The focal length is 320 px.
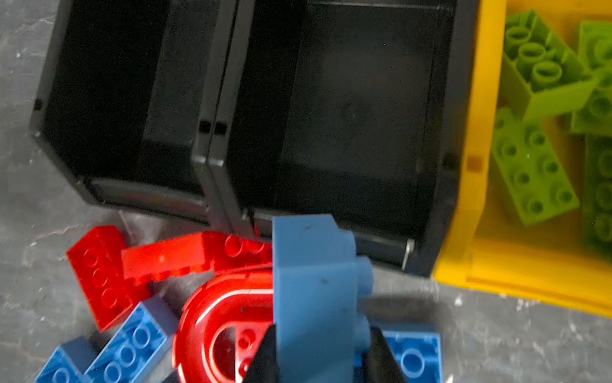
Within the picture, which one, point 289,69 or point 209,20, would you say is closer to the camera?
point 289,69

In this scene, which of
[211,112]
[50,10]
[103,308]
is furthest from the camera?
[50,10]

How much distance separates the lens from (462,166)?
130mm

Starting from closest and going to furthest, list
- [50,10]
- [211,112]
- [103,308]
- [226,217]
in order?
[211,112] < [226,217] < [103,308] < [50,10]

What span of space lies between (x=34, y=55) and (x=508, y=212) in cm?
42.2

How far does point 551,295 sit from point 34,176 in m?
0.399

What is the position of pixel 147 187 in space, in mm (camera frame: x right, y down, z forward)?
(-102, -4, 212)

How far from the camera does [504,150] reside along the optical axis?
0.175m

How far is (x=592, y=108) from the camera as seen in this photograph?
17.1 centimetres

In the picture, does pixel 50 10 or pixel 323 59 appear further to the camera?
pixel 50 10

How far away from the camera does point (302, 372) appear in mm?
81

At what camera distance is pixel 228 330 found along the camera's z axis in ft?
0.765

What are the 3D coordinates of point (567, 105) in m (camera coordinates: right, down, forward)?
(0.139, -0.043, 0.156)

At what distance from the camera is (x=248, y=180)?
0.186 metres

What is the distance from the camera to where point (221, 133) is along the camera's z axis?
0.539 ft

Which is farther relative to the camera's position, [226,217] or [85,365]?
[85,365]

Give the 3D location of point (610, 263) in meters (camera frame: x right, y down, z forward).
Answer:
(0.161, 0.035, 0.162)

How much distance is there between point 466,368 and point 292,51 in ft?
0.738

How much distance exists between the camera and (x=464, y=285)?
0.561 ft

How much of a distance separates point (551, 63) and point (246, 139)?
0.556ft

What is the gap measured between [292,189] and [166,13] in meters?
0.178

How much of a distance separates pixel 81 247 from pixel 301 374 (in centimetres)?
23.8

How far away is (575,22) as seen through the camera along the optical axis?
18.4 cm
